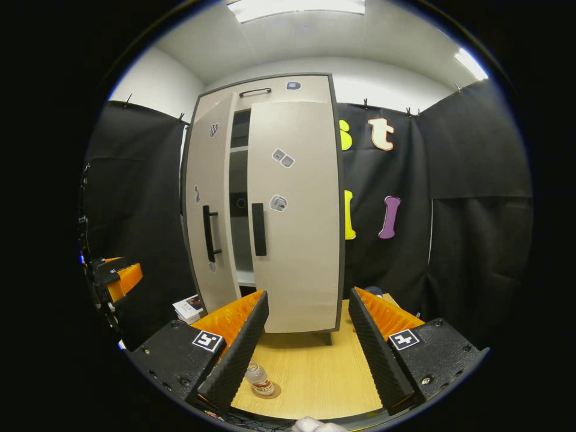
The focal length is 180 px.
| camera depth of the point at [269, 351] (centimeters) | 48.9 |
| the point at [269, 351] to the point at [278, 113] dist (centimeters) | 92.4 |
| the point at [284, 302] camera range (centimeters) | 48.5 |
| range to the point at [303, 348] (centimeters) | 50.4 |
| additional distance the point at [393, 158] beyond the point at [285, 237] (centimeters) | 47.2 |
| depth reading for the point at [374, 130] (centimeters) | 93.5 |
